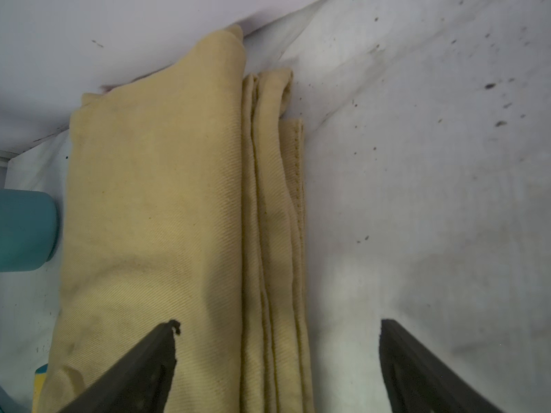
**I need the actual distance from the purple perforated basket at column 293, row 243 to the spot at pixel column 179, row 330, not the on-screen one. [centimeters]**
There isn't a purple perforated basket in this view.

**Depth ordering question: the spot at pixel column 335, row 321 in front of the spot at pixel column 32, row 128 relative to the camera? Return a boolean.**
true

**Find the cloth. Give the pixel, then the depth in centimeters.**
column 162, row 214, 15.1 cm

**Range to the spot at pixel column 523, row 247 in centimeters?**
8.8 cm

